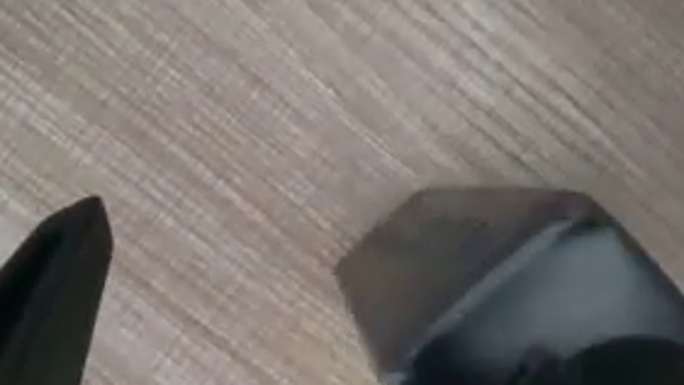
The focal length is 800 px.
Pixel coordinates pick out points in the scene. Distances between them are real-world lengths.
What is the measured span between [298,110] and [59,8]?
0.180 ft

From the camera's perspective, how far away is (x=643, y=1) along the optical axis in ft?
0.601

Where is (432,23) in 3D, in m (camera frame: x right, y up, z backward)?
(0.020, 0.037, -0.180)

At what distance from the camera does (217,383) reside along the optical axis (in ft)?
0.590

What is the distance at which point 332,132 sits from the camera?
17.9 cm

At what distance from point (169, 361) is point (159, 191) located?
3.9 centimetres

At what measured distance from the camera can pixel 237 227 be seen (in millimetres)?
179

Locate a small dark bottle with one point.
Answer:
(507, 303)

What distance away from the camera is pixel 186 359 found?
0.587 ft

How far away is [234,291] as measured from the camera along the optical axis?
17.9 centimetres

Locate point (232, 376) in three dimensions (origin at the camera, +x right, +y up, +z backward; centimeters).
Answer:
(-2.5, -4.2, -18.0)

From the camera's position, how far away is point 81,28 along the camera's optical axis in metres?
0.174

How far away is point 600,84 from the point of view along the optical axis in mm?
183

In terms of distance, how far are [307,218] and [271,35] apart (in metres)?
0.041

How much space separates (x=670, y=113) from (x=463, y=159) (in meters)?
0.049
